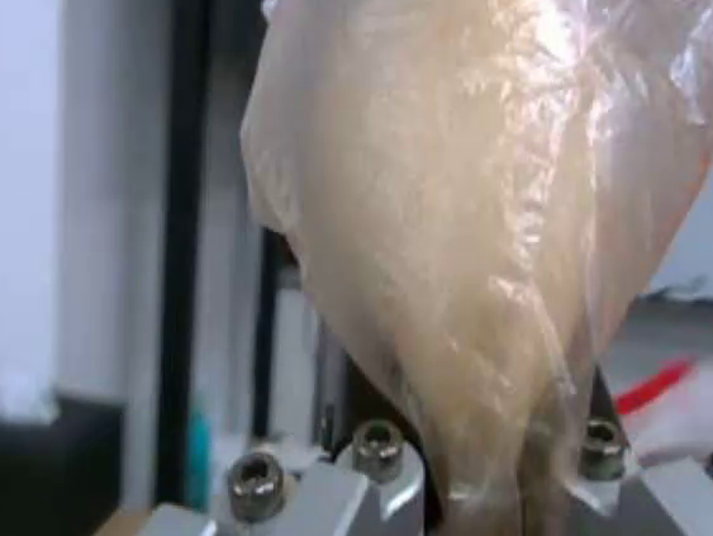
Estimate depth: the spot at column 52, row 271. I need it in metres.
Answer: 0.745 metres
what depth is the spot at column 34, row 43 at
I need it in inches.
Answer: 28.3 inches
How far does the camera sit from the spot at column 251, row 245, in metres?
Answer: 1.406 metres
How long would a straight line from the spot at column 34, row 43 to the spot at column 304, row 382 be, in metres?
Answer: 1.313 metres
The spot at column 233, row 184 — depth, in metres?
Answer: 1.253 metres
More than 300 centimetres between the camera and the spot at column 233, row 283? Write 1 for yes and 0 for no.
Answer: 0
